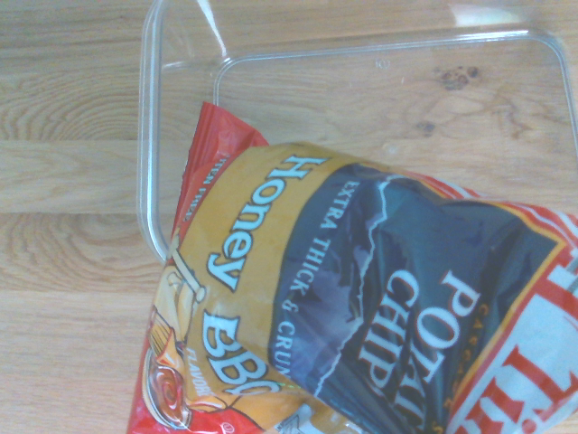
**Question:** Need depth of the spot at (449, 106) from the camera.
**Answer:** 358 mm

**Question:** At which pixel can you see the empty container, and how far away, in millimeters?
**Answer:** (361, 100), 362 mm

